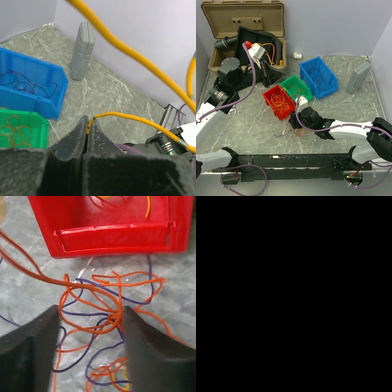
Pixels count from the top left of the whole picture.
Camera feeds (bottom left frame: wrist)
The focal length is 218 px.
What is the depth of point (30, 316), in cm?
23.2
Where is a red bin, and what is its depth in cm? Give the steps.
Position in the image: (113, 238)
Edge pixels: (33, 210), (192, 210)
Apparent span = 192 − 33 = 159 px
Real span ≈ 12.0 cm
Distance from the camera = focal length × real span / apparent span = 218 × 12.0 / 159 = 16.5 cm
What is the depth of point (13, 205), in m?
0.26
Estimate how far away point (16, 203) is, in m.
0.26
